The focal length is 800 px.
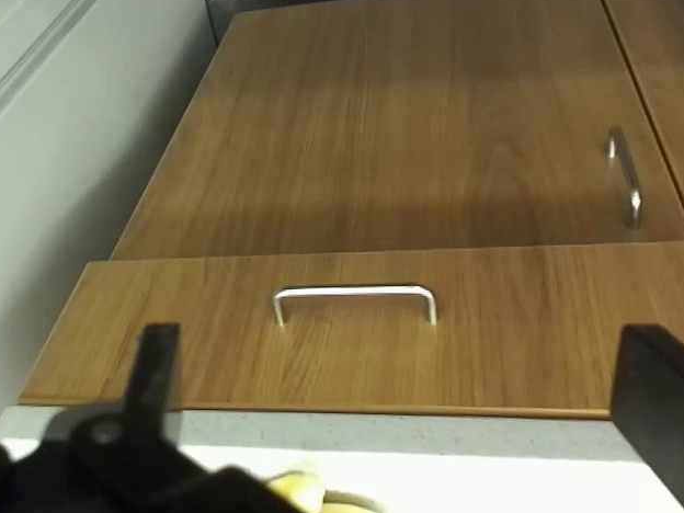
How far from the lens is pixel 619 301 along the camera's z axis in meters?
0.528

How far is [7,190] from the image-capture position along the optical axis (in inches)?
25.62

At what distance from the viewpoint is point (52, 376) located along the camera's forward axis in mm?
526

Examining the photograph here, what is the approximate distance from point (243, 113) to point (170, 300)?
12.85 inches

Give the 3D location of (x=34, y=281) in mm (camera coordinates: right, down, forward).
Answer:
(-273, 22, 688)

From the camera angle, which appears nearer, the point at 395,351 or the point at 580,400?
the point at 580,400

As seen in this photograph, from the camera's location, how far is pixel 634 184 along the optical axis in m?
0.648

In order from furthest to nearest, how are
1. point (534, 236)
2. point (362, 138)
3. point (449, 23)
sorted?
point (449, 23) > point (362, 138) > point (534, 236)

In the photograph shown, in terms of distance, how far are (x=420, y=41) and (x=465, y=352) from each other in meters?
0.510

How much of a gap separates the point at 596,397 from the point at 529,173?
0.869ft

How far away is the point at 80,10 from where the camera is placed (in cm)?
80.2

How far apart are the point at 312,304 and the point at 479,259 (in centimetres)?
12.0

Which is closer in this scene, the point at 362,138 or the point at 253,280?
the point at 253,280

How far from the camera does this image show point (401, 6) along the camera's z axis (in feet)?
3.304

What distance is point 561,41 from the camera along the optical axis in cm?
86.8

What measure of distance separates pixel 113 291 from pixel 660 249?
38.1 centimetres

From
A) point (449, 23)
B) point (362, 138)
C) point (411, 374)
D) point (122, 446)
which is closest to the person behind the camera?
point (122, 446)

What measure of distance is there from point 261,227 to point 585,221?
0.830 ft

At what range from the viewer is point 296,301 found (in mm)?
560

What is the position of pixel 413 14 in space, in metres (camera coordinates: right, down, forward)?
(0.084, -0.289, 0.977)

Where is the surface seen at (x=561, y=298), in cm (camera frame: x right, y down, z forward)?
(13.8, 2.7, 53.5)

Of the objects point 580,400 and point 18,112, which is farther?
point 18,112

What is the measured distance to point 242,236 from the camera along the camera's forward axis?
2.194 feet
